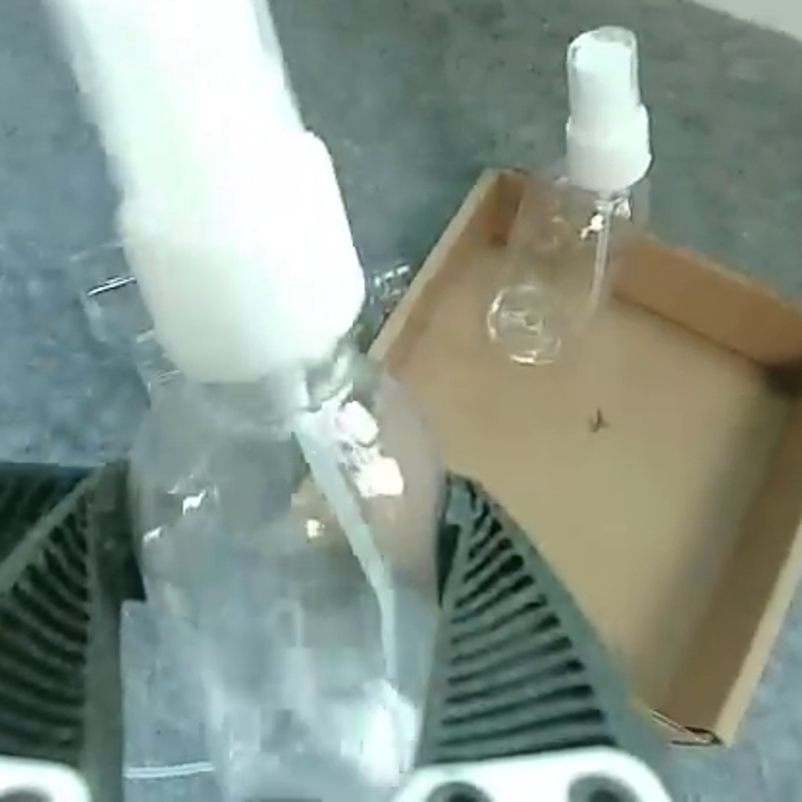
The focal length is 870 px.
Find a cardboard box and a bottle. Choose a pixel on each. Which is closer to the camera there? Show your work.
Cardboard box: at (666, 459), depth ≈ 32.9 cm
Bottle: at (581, 213), depth ≈ 27.4 cm
Depths: 27.4 < 32.9
Answer: bottle
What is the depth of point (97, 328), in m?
0.36
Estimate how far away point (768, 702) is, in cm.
29.4
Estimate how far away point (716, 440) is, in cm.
33.2
